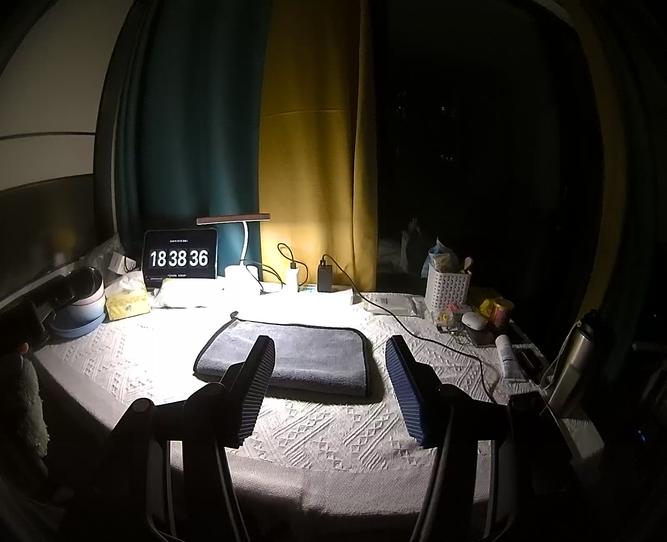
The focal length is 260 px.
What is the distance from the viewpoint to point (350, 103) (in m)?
0.530

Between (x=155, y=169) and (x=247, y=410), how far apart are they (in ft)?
2.831

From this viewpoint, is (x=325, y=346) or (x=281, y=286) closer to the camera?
(x=325, y=346)

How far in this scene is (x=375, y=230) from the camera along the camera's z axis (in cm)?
67.6

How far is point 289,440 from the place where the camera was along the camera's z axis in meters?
0.284

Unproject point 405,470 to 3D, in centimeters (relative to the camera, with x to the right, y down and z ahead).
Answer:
(9.1, 24.2, 23.7)

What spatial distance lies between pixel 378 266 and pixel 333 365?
0.379 metres

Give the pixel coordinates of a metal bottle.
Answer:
[571, 371]

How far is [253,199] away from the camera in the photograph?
685 mm

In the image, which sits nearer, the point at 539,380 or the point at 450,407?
the point at 450,407

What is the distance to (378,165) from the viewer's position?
633 mm

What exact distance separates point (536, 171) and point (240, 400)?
97.4cm

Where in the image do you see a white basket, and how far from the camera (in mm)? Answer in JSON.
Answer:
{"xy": [448, 287], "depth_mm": 600}

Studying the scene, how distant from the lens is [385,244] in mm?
704

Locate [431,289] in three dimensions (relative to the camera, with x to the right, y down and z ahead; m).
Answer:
(0.265, 0.044, 0.640)

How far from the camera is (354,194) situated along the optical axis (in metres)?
0.615

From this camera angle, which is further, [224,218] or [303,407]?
[224,218]

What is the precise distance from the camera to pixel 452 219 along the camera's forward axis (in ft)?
2.194

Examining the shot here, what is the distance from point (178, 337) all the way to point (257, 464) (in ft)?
1.111
